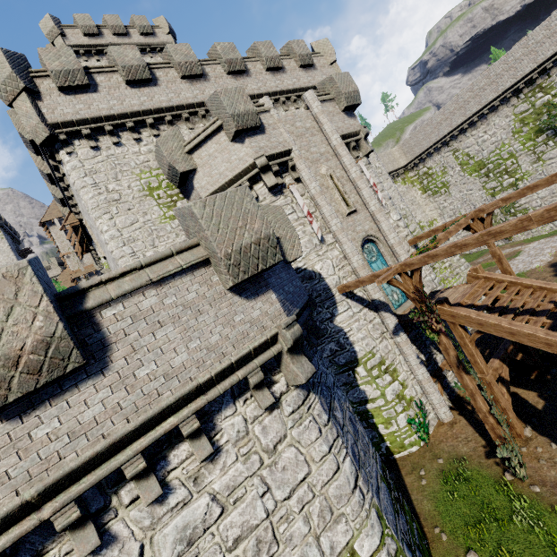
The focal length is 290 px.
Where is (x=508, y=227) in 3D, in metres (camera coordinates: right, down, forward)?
(5.48, -1.23, 6.87)

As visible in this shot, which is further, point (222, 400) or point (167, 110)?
point (167, 110)

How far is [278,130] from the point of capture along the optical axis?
13.2 m

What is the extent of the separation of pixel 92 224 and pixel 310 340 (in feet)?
40.8

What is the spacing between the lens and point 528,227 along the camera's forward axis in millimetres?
6574

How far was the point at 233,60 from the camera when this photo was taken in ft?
56.4

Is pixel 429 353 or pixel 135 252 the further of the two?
pixel 429 353

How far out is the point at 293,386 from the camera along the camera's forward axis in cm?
654

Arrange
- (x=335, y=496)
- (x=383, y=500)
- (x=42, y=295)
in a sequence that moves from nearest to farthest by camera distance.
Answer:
(x=42, y=295) → (x=335, y=496) → (x=383, y=500)

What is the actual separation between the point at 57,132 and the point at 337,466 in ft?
54.4

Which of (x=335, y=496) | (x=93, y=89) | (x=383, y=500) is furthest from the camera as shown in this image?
(x=93, y=89)

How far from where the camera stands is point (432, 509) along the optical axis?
9900mm

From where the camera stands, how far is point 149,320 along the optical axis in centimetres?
526

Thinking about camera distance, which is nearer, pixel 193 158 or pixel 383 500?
pixel 383 500

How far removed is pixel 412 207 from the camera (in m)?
35.5

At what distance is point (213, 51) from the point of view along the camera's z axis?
681 inches

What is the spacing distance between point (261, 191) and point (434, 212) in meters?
31.2

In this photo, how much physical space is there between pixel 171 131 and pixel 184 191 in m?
2.72

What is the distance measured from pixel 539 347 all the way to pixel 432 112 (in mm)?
82041

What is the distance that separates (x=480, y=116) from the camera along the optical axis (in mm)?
28639

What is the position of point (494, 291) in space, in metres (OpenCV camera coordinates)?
(8.46, 0.51, 11.28)

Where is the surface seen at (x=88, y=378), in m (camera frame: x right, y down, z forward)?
(-3.10, 1.63, 4.66)

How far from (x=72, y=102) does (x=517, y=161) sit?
36.1 m
